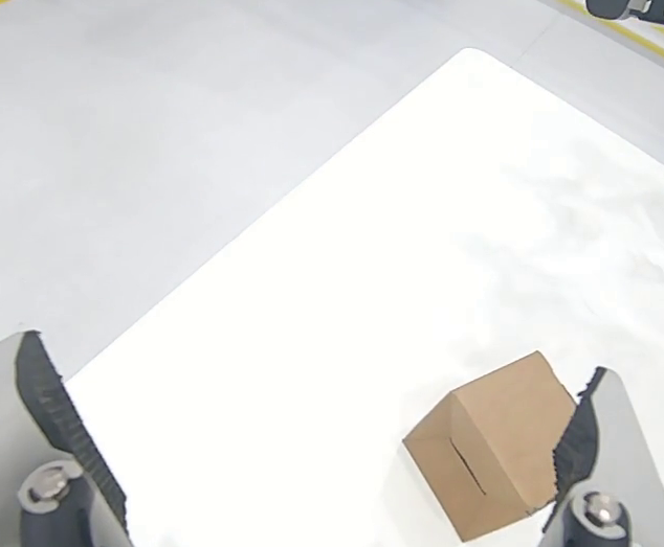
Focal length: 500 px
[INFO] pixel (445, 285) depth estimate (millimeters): 457
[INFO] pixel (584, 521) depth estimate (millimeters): 77
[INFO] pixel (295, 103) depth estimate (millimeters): 1663
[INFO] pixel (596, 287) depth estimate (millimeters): 509
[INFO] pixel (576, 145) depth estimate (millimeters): 667
